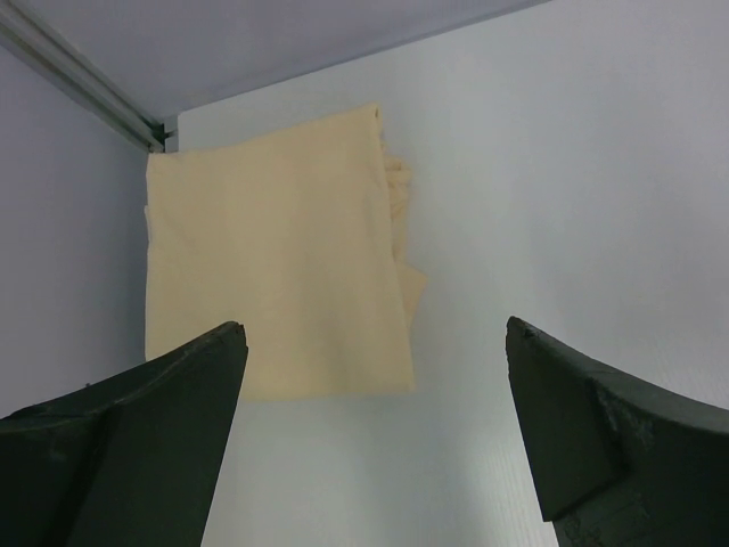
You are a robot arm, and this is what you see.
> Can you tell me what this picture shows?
It shows a neatly folded piece of tan fabric lying on a white surface near a corner, with the dark fingers of a gripper at the lower left and right.
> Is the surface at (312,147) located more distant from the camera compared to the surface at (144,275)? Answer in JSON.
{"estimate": false}
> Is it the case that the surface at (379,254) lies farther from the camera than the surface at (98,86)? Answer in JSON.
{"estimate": false}
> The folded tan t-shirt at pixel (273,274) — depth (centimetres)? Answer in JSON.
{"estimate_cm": 39.7}
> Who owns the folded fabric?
The photo can't tell me that.
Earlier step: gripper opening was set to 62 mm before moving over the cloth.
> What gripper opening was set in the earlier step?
62 mm
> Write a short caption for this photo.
A folded tan cloth lies on a pale surface in front of two dark gripper fingers.
